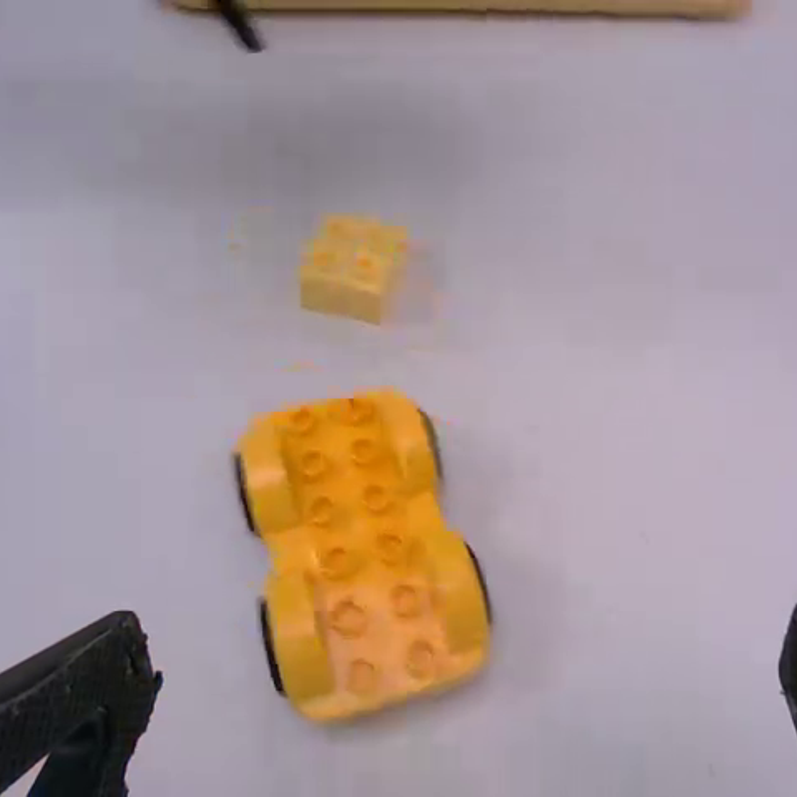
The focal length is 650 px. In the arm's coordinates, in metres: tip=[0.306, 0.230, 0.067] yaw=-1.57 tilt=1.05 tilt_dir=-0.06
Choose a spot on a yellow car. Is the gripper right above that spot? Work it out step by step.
Yellow car: pixel (377, 601)
Where the gripper would land: (434, 740)
Gap right in the picture ≈ -0.017 m
Gap up in the picture ≈ 0.032 m
Picture right, in the arm's axes = (cos(yaw), sin(yaw)) = (cos(-1.57), sin(-1.57)) = (0.001, -1.000)
Picture up, in the arm's axes = (-sin(yaw), cos(yaw)) = (1.000, 0.001)
Move = gap right × picture right + gap up × picture up = -0.017 × (0.001, -1.000) + 0.032 × (1.000, 0.001) = (0.032, 0.017) m
New position = tip + move = (0.306, 0.230) + (0.032, 0.017) = (0.338, 0.247) m
Distance to move = √(0.032² + 0.017²) = 0.036 m
Lined up (within 0.02 m)? 0.036 ≥ 0.02, so no
